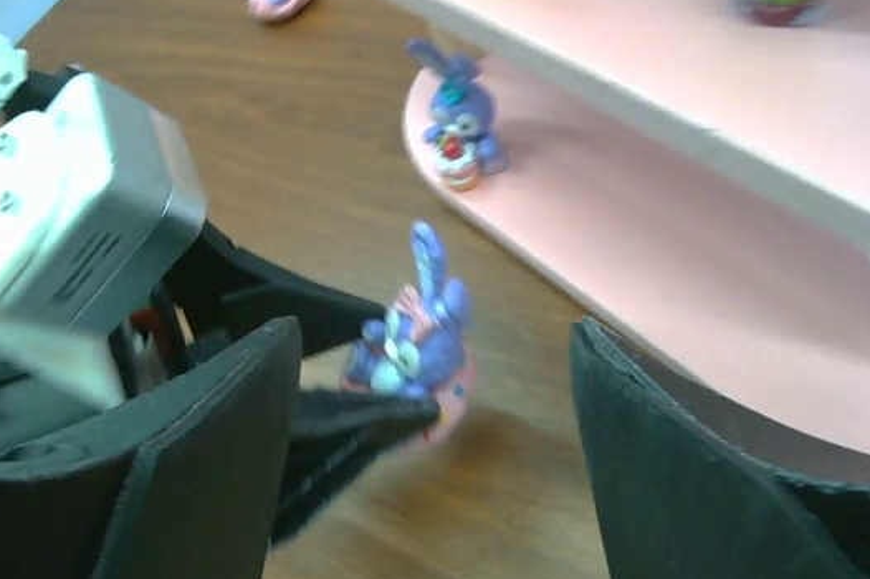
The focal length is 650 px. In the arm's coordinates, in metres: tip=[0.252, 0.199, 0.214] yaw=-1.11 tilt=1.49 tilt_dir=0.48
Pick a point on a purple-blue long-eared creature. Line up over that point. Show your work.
Purple-blue long-eared creature: pixel (411, 351)
Where the gripper would land: (547, 521)
Gap right in the picture ≈ -0.035 m
Gap up in the picture ≈ 0.044 m
Picture right, in the arm's axes = (cos(yaw), sin(yaw)) = (cos(-1.11), sin(-1.11)) = (0.445, -0.896)
Picture up, in the arm's axes = (-sin(yaw), cos(yaw)) = (0.896, 0.445)
Move = gap right · picture right + gap up · picture up = -0.035 · (0.445, -0.896) + 0.044 · (0.896, 0.445) = (0.024, 0.051) m
Target = tip + move = (0.252, 0.199) + (0.024, 0.051) = (0.276, 0.250) m
Length of the move = √(0.024² + 0.051²) = 0.056 m
Lined up before moving (within 0.02 m)? 0.056 ≥ 0.02, so no
